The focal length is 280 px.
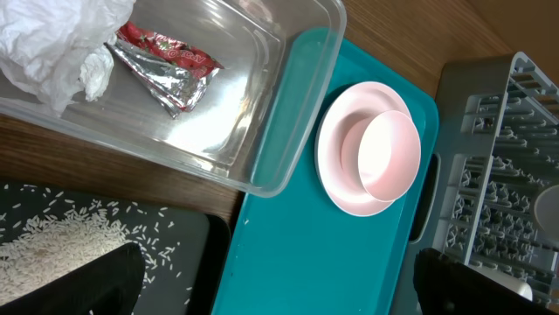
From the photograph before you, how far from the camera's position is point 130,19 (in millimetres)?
261

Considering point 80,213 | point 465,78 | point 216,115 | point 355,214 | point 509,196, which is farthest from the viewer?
point 509,196

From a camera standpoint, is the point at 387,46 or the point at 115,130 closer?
the point at 115,130

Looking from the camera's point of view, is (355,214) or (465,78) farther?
(465,78)

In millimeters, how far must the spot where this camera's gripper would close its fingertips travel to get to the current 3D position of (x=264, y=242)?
266

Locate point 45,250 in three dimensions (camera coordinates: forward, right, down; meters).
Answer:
(0.246, -0.205, 0.081)

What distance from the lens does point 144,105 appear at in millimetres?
273

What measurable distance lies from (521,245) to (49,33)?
34.18 inches

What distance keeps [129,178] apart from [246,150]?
124 mm

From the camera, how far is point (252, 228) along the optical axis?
13.44 inches

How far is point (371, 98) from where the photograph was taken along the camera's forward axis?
396 millimetres

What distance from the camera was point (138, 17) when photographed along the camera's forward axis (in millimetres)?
264

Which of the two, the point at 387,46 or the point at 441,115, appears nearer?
the point at 387,46

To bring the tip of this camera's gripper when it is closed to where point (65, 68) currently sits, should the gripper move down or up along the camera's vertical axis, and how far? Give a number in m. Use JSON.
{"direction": "up", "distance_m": 0.086}

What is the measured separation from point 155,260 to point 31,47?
0.211 m

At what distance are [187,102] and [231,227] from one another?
149 millimetres

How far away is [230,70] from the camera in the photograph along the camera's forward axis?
0.311 meters

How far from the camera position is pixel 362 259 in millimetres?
434

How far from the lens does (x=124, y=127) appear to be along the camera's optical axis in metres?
0.267

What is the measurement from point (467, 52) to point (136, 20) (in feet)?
1.822

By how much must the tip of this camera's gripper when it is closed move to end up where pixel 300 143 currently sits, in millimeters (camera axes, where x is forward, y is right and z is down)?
(150, 19, -47)

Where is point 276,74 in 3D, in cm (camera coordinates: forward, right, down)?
(33.4, -0.5, -9.8)

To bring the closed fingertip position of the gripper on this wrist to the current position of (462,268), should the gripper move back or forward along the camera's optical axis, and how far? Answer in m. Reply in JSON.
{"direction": "back", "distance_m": 0.019}

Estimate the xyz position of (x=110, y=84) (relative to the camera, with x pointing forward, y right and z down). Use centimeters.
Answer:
(25.7, -15.5, -6.7)

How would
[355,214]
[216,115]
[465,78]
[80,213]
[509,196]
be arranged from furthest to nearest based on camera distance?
[509,196]
[465,78]
[355,214]
[216,115]
[80,213]

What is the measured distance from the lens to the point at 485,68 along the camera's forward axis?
17.34 inches

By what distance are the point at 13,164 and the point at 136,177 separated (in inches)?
3.70
